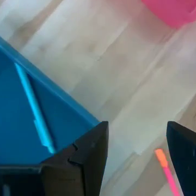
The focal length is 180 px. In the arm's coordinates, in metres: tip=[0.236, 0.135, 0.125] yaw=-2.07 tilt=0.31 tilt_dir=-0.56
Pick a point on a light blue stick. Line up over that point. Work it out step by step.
Light blue stick: at (33, 109)
Spot straight below the gripper: (130, 109)
Offset right in the image: about -0.132 m
Offset up in the image: about 0.003 m
Image right, in the arm's axes = (cos(yaw), sin(yaw)) = (cos(-2.07), sin(-2.07)) = (-0.479, -0.878)
Image up, in the arm's axes = (-sin(yaw), cos(yaw)) = (0.878, -0.479)
Move = offset right * image right + offset up * image up = -0.132 * (-0.479, -0.878) + 0.003 * (0.878, -0.479) = (0.066, 0.114) m
Goal = tip + move = (0.236, 0.135) + (0.066, 0.114) = (0.302, 0.249) m
Distance to move = sqrt(0.066^2 + 0.114^2) = 0.132 m
Lined up to begin with (within 0.02 m)? 0.132 >= 0.02, so no
